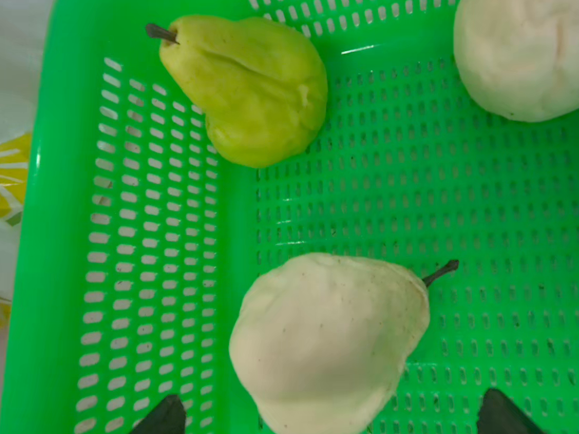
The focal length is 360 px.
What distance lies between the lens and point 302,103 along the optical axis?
0.572 ft

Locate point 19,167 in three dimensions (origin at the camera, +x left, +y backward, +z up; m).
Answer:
(0.133, -0.192, 0.023)

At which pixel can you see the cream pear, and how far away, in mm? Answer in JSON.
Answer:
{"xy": [325, 345], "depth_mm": 121}

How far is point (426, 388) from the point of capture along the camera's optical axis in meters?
0.17

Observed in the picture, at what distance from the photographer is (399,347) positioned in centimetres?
13.2

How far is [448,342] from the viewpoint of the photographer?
0.17 m

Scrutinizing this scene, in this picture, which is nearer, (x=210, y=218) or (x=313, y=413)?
(x=313, y=413)

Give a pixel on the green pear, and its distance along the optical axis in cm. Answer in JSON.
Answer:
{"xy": [248, 87], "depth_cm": 15.6}

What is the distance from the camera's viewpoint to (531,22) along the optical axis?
114 mm

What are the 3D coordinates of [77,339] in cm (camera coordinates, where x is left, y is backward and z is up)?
(7.7, -14.1, -4.2)

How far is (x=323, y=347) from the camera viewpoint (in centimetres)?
12.1

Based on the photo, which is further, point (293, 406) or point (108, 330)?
point (108, 330)

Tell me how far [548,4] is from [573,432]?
0.533ft

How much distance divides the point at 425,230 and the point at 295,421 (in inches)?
4.10

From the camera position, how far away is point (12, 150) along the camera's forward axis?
0.19m

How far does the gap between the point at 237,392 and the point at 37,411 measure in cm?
9.3

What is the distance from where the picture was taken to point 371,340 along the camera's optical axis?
122 mm

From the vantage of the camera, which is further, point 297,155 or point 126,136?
point 297,155

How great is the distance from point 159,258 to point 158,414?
96 millimetres
